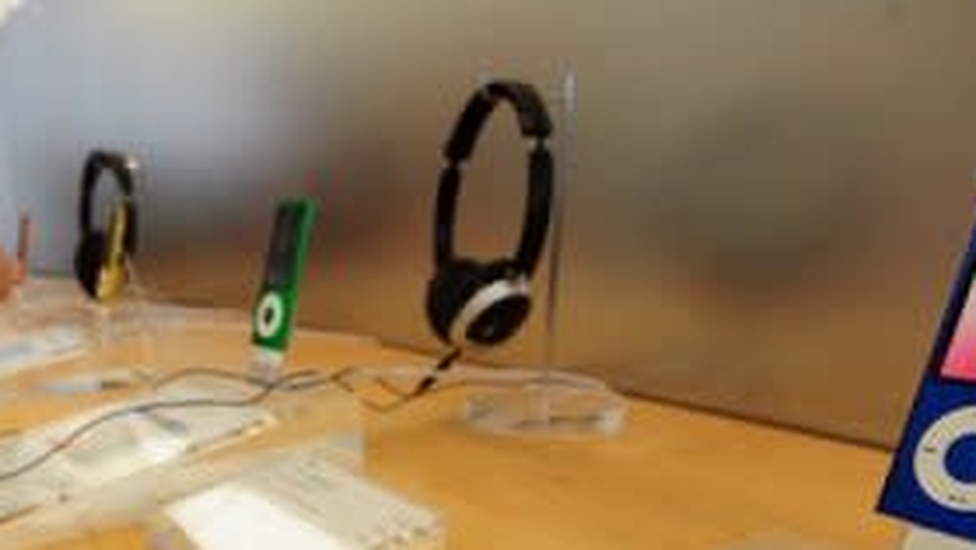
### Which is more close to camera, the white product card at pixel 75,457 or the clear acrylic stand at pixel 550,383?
The white product card.

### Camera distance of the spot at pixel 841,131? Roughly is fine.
About 22 in.

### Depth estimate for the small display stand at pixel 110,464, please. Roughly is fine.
About 22 in.

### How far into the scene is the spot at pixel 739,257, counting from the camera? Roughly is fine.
About 25 in.

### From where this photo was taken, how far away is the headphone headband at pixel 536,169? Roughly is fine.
About 23 in.

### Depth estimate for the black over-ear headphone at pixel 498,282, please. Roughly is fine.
About 24 in.

